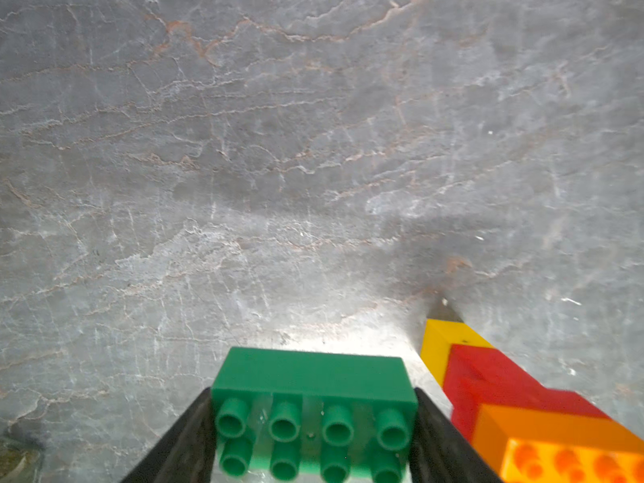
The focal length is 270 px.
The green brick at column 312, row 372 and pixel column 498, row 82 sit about 221 mm from each other.
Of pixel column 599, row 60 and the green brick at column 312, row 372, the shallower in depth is the green brick at column 312, row 372.
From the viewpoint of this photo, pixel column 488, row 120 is 199 mm away.
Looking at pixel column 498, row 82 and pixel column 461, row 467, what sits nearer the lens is pixel column 461, row 467.
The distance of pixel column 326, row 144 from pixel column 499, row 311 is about 183 mm.
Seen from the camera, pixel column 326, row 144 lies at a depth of 196 mm.
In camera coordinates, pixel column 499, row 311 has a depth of 219 mm.
